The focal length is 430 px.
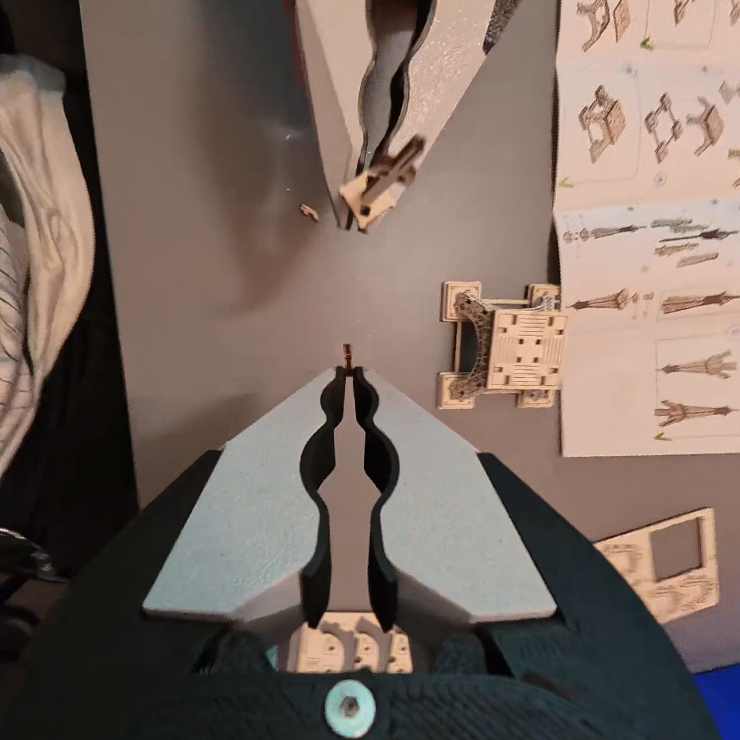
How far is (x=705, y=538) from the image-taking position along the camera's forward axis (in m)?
0.349

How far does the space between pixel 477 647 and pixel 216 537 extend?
45 millimetres

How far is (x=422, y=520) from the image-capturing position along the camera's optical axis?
77 mm

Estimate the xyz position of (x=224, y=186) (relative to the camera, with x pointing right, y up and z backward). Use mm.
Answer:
(-86, 105, -258)

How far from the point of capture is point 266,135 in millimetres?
261

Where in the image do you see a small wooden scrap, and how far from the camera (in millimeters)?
[309, 212], 266 millimeters

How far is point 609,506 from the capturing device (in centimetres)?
33.2

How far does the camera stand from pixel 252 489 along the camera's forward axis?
81 millimetres

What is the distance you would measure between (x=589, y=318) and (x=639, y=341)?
0.120 ft

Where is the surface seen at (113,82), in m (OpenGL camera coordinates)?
(-0.140, 0.154, -0.242)

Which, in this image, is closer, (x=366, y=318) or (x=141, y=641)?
(x=141, y=641)

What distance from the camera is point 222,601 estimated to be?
0.199 ft

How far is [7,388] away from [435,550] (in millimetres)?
286

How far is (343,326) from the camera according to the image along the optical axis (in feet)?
0.919

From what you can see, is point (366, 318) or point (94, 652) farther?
point (366, 318)

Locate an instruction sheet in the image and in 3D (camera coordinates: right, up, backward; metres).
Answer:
(703, 228), at (0.208, 0.086, -0.291)

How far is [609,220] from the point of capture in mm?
297

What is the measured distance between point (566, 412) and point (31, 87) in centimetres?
44.2
